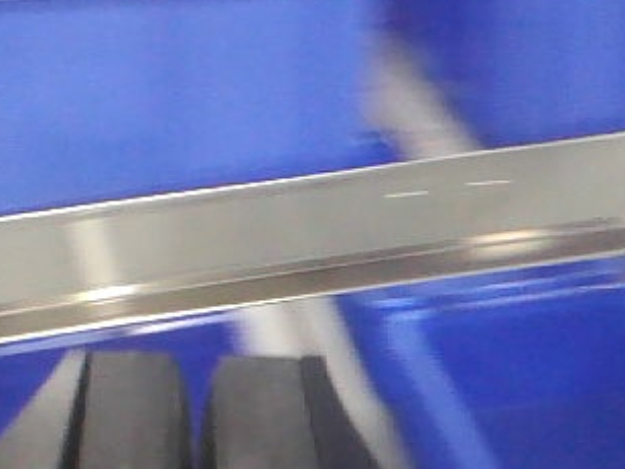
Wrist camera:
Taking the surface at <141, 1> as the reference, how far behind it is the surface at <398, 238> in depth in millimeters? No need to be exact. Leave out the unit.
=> 129
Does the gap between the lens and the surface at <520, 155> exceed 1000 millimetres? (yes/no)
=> no
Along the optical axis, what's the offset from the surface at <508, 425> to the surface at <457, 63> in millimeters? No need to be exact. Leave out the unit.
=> -527
